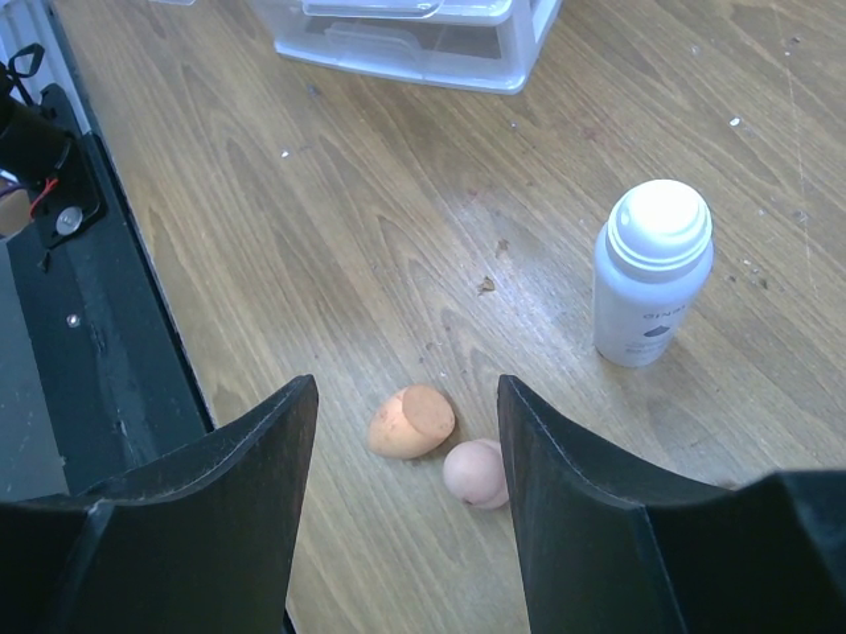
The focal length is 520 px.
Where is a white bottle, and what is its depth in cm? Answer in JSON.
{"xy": [653, 256], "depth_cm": 17.4}
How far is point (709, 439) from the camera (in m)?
0.281
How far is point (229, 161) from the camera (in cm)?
44.5
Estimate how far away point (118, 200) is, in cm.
47.0
